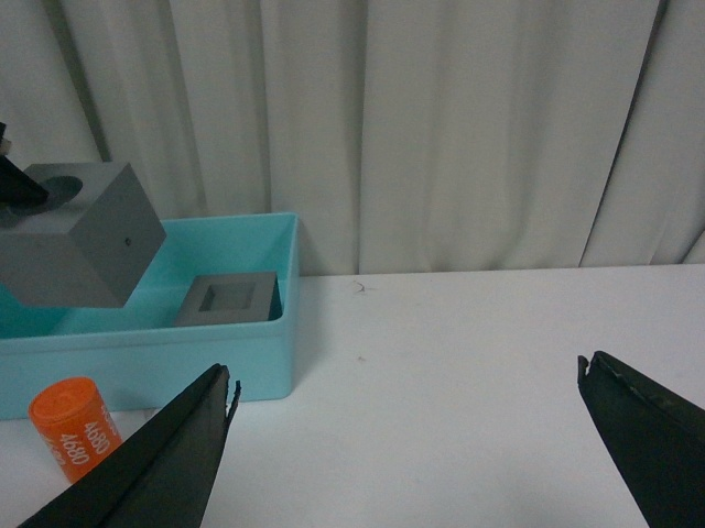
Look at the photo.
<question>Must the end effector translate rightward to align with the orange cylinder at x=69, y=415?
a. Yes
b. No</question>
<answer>b</answer>
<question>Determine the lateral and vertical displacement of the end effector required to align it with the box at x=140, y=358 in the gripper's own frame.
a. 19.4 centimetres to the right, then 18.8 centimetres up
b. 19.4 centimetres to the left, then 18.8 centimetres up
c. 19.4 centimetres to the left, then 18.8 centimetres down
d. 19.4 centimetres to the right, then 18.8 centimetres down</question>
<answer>c</answer>
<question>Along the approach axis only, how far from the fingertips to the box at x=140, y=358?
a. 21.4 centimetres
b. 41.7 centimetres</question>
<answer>a</answer>
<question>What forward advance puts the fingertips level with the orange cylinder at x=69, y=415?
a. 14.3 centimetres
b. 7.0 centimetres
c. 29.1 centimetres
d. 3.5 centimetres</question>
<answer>a</answer>
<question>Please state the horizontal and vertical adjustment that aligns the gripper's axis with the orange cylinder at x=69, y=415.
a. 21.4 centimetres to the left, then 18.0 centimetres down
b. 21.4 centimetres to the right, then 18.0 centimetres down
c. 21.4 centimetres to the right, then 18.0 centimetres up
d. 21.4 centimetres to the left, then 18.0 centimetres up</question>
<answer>a</answer>
